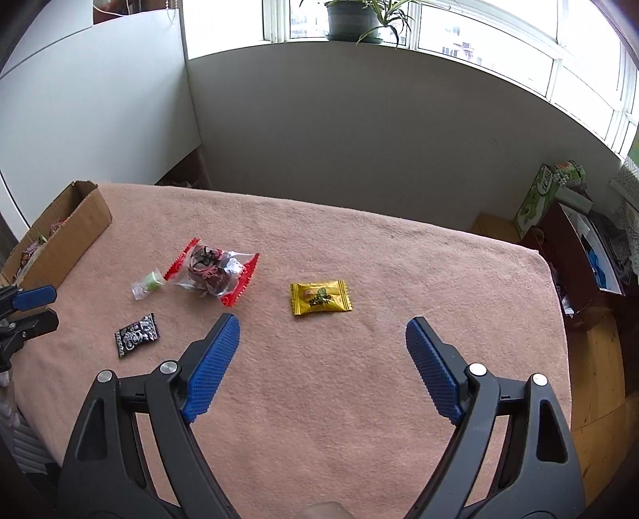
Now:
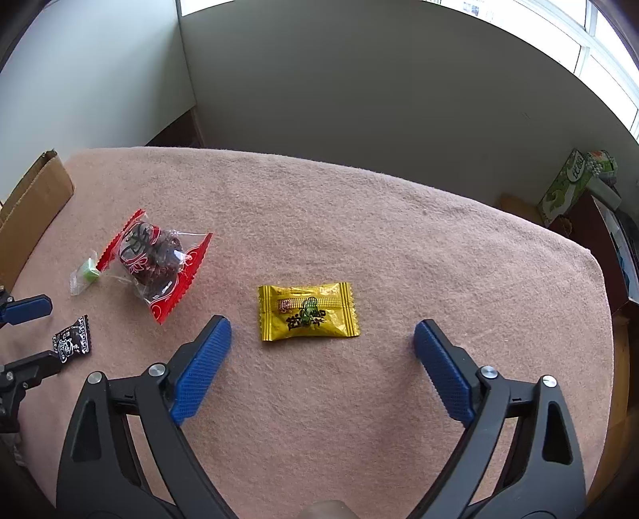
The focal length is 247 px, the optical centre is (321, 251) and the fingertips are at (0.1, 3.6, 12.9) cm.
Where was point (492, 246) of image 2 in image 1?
[441, 254]
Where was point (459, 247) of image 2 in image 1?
[415, 256]
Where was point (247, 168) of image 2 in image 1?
[270, 210]
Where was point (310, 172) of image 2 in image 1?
[315, 213]
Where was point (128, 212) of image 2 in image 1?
[179, 240]
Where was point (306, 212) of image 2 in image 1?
[314, 240]
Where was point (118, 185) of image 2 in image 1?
[162, 218]
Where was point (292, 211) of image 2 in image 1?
[305, 240]
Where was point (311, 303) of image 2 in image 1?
[322, 291]
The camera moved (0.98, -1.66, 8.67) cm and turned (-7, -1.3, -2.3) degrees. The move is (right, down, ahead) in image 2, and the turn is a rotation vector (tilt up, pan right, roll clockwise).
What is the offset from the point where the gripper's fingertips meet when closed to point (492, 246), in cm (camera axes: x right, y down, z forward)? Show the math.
In image 1: (441, 254)
Lens distortion: too large to triangulate
Depth: about 14.3 cm
Right of the camera: about 12.0 cm
Down from the camera: about -0.4 cm
Offset = (right, down, depth) - fingertips = (12.0, -0.4, 14.3) - (0.1, 3.6, 12.9) = (11.9, -4.0, 1.4) cm
Between the fingers? no
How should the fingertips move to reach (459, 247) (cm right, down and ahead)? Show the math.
In image 1: (415, 256)
Lens distortion: too large to triangulate
Depth: about 14.2 cm
Right of the camera: about 9.0 cm
Down from the camera: about -0.3 cm
Offset = (right, down, depth) - fingertips = (9.0, -0.3, 14.2) - (0.1, 3.6, 12.9) = (8.9, -3.9, 1.3) cm
Between the fingers? no
